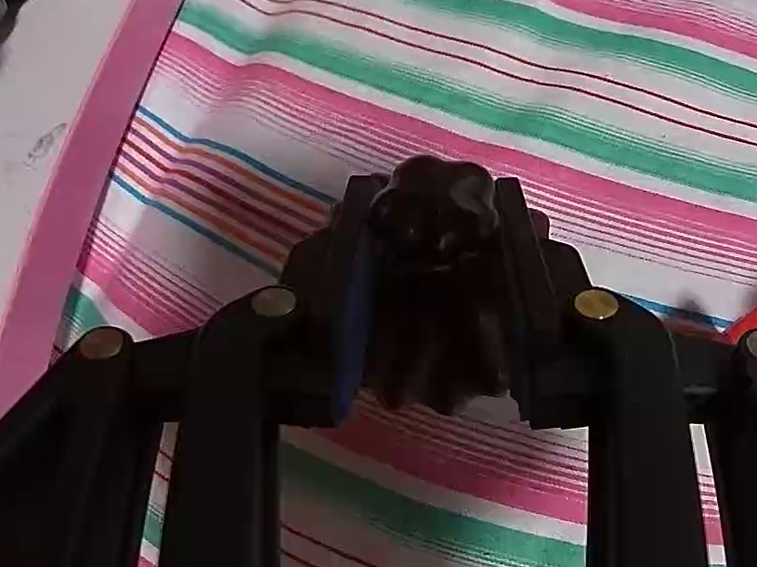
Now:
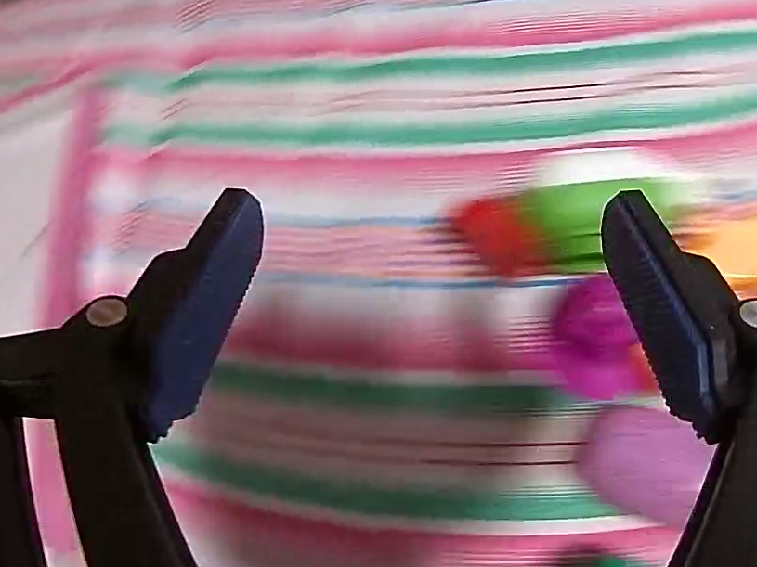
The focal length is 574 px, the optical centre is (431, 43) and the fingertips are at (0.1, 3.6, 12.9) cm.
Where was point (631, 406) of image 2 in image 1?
out of view
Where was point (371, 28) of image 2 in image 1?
out of view
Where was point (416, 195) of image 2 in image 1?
[643, 254]
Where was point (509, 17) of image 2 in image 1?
out of view
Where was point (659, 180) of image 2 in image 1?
out of view
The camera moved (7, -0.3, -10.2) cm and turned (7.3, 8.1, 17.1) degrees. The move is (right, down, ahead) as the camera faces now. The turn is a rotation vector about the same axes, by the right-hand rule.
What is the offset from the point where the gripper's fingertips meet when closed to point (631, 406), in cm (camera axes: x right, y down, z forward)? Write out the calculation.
Match in image 1: out of view, so can't triangulate
Depth ≈ 16.4 cm
Right of the camera ≈ 7.1 cm
Down from the camera ≈ 12.9 cm
Offset = (right, down, depth) − fingertips = (7.1, 12.9, 16.4) − (0.1, 3.6, 12.9) = (7.0, 9.3, 3.5) cm
Between the fingers? no
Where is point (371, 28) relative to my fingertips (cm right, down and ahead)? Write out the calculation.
Match in image 1: out of view, so can't triangulate
Depth ≈ 34.9 cm
Right of the camera = (x − centre x) × depth ÷ focal length = (371 − 431) × 34.9 ÷ 574 = -3.6 cm
Down from the camera = (y − centre y) × depth ÷ focal length = (28 − 43) × 34.9 ÷ 574 = -0.9 cm
Offset = (right, down, depth) − fingertips = (-3.6, -0.9, 34.9) − (0.1, 3.6, 12.9) = (-3.7, -4.5, 22.0) cm
Between the fingers? no
